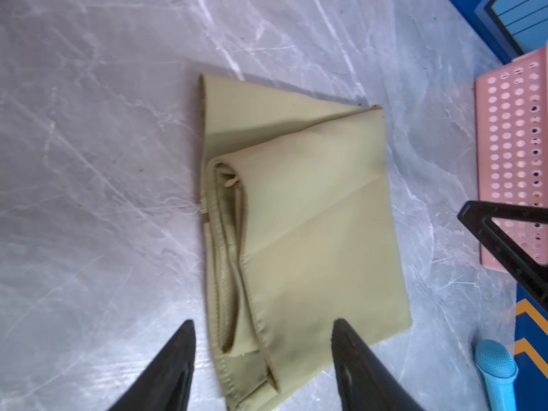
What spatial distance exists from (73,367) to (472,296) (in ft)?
1.724

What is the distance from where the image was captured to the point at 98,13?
0.132 m

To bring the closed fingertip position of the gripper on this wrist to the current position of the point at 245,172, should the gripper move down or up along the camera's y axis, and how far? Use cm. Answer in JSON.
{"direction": "up", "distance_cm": 6.8}

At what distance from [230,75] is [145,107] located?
6.7 centimetres

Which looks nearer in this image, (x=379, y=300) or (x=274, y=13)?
(x=274, y=13)

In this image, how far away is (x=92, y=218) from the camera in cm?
13.1

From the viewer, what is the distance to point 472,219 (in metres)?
0.181

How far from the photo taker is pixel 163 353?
7.2 centimetres

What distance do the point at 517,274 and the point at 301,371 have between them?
15.9 centimetres

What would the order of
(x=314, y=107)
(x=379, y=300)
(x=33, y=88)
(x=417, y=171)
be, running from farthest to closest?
(x=417, y=171)
(x=379, y=300)
(x=314, y=107)
(x=33, y=88)

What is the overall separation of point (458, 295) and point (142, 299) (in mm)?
445

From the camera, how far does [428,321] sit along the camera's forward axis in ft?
1.075

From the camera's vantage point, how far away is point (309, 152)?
0.562 ft

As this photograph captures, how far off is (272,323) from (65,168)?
16.0cm

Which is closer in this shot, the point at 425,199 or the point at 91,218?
the point at 91,218

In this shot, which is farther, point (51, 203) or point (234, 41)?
point (234, 41)

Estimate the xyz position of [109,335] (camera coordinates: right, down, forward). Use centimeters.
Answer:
(-9.9, 7.3, 13.6)

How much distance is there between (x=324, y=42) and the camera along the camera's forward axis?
22.5 cm

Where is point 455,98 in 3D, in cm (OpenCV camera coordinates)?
(28.7, -16.0, 37.2)

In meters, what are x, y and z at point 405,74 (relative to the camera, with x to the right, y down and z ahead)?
(0.168, -0.158, 0.298)

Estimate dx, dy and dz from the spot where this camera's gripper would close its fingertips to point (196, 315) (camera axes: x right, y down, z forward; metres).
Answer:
(-0.052, 0.024, 0.066)

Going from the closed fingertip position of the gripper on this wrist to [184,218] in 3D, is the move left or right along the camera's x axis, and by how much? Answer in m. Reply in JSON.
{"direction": "left", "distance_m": 0.059}

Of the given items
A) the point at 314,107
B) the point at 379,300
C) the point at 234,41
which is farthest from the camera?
the point at 379,300

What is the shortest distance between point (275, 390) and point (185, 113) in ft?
0.645

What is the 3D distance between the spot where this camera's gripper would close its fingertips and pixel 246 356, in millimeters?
93

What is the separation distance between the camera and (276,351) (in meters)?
0.167

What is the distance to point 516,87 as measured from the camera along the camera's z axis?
1.198ft
